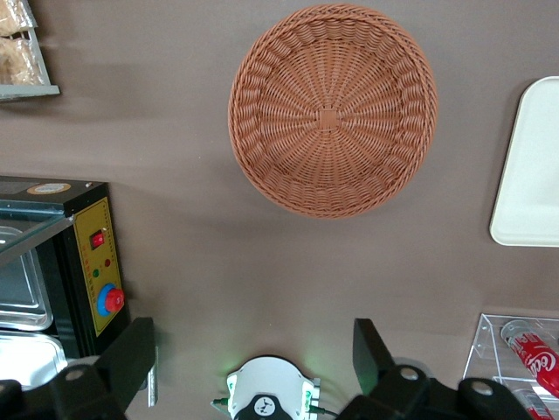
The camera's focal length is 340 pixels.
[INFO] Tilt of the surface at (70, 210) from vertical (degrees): 0°
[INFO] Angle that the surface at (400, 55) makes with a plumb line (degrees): 27°
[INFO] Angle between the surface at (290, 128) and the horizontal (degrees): 3°
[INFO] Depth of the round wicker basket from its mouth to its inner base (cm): 5 centimetres
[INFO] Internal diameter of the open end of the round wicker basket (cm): 27 centimetres
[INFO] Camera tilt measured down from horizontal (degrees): 69°
